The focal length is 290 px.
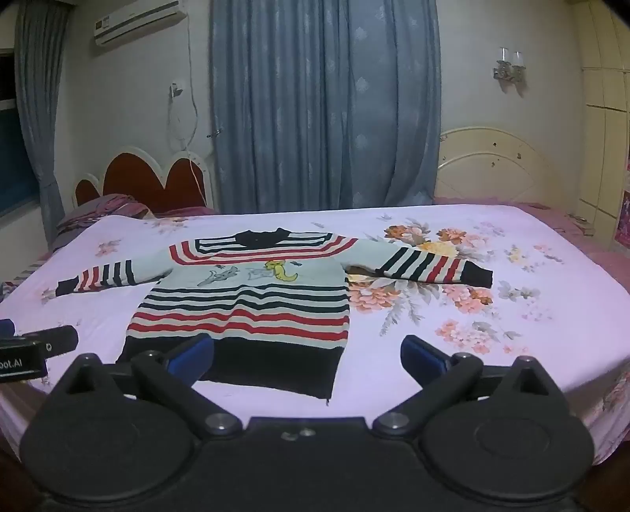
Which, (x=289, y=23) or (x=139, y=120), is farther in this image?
(x=139, y=120)

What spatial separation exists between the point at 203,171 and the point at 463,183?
1.951 m

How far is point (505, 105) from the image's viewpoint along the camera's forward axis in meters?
1.661

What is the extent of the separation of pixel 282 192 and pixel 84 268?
1497mm

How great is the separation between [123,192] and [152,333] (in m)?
2.073

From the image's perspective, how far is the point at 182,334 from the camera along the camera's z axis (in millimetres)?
465

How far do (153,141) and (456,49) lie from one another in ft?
7.947

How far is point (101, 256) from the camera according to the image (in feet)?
2.514

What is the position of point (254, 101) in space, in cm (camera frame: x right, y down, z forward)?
(-35.7, -111.7, 172.3)

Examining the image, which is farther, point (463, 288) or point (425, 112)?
point (425, 112)

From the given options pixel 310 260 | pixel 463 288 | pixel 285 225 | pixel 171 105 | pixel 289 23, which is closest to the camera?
pixel 463 288

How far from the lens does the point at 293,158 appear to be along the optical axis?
1.910 metres

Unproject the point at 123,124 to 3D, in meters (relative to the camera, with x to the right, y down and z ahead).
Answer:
(-1.479, -1.144, 1.790)

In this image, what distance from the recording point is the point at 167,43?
5.057 feet

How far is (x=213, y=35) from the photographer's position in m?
1.497

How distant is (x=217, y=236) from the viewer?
0.864 meters

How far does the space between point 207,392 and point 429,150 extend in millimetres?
1948

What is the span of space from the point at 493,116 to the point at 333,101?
1.285 metres

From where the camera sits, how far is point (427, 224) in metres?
0.879

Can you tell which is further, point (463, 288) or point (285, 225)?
point (285, 225)

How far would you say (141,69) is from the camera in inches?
63.65

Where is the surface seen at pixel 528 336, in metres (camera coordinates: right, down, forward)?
(0.393, 0.124, 0.400)

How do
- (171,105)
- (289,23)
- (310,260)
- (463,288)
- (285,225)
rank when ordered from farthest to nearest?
(171,105), (289,23), (285,225), (310,260), (463,288)
